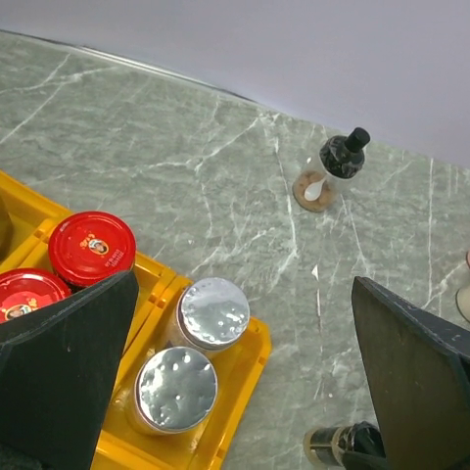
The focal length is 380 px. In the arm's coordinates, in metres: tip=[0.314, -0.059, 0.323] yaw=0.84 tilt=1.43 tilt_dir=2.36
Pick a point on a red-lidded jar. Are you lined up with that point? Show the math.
Red-lidded jar: pixel (22, 291)
Going straight down, the gripper lands at: (173, 364)
Error right in the image ≈ -0.112 m
Error up in the image ≈ 0.043 m
Image right, in the arm's axes = (cos(yaw), sin(yaw)) = (cos(0.84), sin(0.84)) = (0.667, 0.745)
Image up, in the arm's axes = (-sin(yaw), cos(yaw)) = (-0.745, 0.667)
Move = error right · image right + error up · image up = -0.112 · (0.667, 0.745) + 0.043 · (-0.745, 0.667) = (-0.107, -0.055) m
Goal = tip + move = (0.314, -0.059) + (-0.107, -0.055) = (0.207, -0.114) m
Distance to move = √((-0.107)² + (-0.055)²) = 0.120 m
Lined up (within 0.02 m)? 0.120 ≥ 0.02, so no
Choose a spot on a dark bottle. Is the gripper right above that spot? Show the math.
Dark bottle: pixel (331, 170)
Going straight down, the gripper lands at: (173, 364)
Error right in the image ≈ 0.181 m
Error up in the image ≈ 0.275 m
Image right, in the arm's axes = (cos(yaw), sin(yaw)) = (cos(0.84), sin(0.84)) = (0.667, 0.745)
Image up, in the arm's axes = (-sin(yaw), cos(yaw)) = (-0.745, 0.667)
Move = error right · image right + error up · image up = 0.181 · (0.667, 0.745) + 0.275 · (-0.745, 0.667) = (-0.084, 0.318) m
Goal = tip + move = (0.314, -0.059) + (-0.084, 0.318) = (0.230, 0.259) m
Distance to move = √((-0.084)² + 0.318²) = 0.329 m
Lined up (within 0.02 m)? 0.329 ≥ 0.02, so no
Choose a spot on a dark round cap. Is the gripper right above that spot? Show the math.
Dark round cap: pixel (359, 137)
Going straight down, the gripper lands at: (173, 364)
Error right in the image ≈ 0.195 m
Error up in the image ≈ 0.295 m
Image right, in the arm's axes = (cos(yaw), sin(yaw)) = (cos(0.84), sin(0.84)) = (0.667, 0.745)
Image up, in the arm's axes = (-sin(yaw), cos(yaw)) = (-0.745, 0.667)
Move = error right · image right + error up · image up = 0.195 · (0.667, 0.745) + 0.295 · (-0.745, 0.667) = (-0.090, 0.342) m
Goal = tip + move = (0.314, -0.059) + (-0.090, 0.342) = (0.224, 0.283) m
Distance to move = √((-0.090)² + 0.342²) = 0.354 m
Lined up (within 0.02 m)? 0.354 ≥ 0.02, so no
